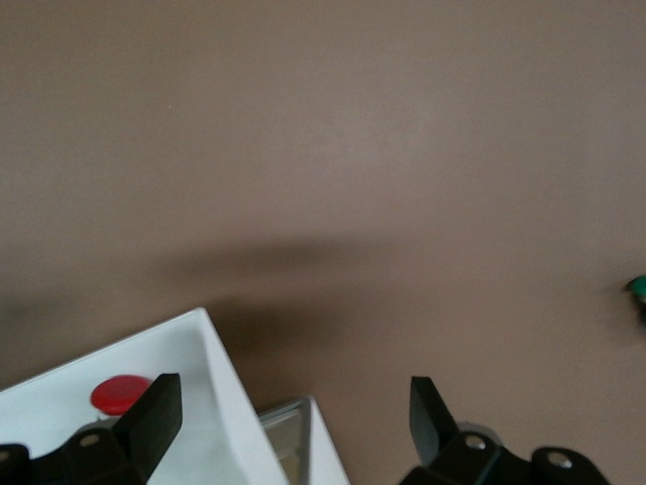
What is the direct line distance between the surface at 7,228 and the surface at 183,191?
1) 19.7 centimeters
2) 9.6 centimeters
1)
Estimate depth: the surface at 410,168.
1) 24.3 centimeters
2) 123.8 centimeters
3) 41.8 centimeters
4) 72.0 centimeters
3)
Camera distance of the surface at 511,219?
1) 21.6 centimeters
2) 42.7 centimeters
2)
